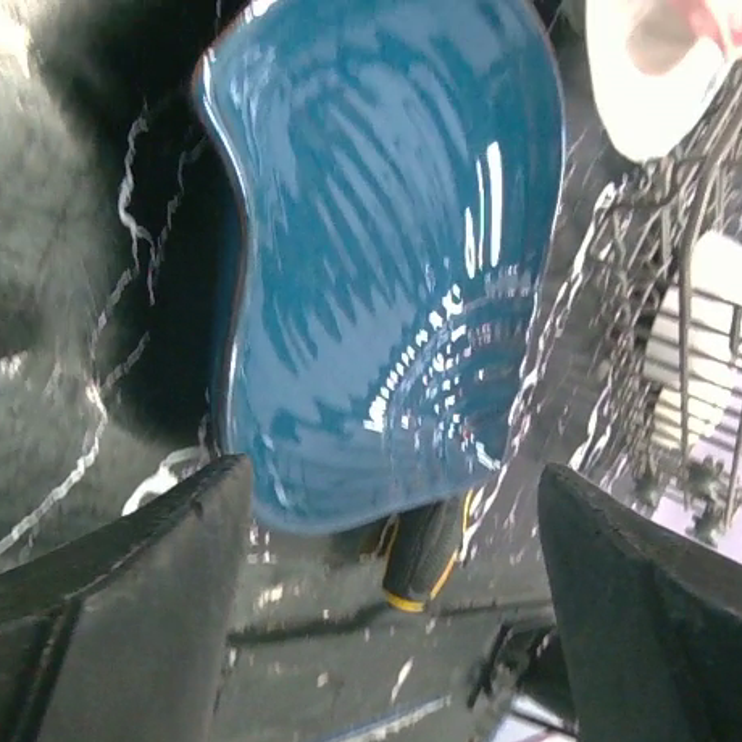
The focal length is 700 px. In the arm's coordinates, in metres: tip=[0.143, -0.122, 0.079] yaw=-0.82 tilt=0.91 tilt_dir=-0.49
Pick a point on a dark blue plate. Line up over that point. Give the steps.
Dark blue plate: pixel (378, 104)
Going straight down, the gripper lands at: (240, 391)
Gap right in the image: about 0.063 m
Gap up in the image: about 0.056 m
Image right, in the arm's axes = (cos(yaw), sin(yaw)) = (cos(-0.82), sin(-0.82)) = (0.682, -0.731)
Image up, in the arm's axes = (-sin(yaw), cos(yaw)) = (0.731, 0.682)
Move = gap right * image right + gap up * image up = 0.063 * (0.682, -0.731) + 0.056 * (0.731, 0.682) = (0.084, -0.008) m
Target = tip + move = (0.143, -0.122) + (0.084, -0.008) = (0.227, -0.130) m
Length of the move = sqrt(0.084^2 + (-0.008)^2) = 0.084 m
Lined up already (within 0.02 m)? 0.084 >= 0.02, so no
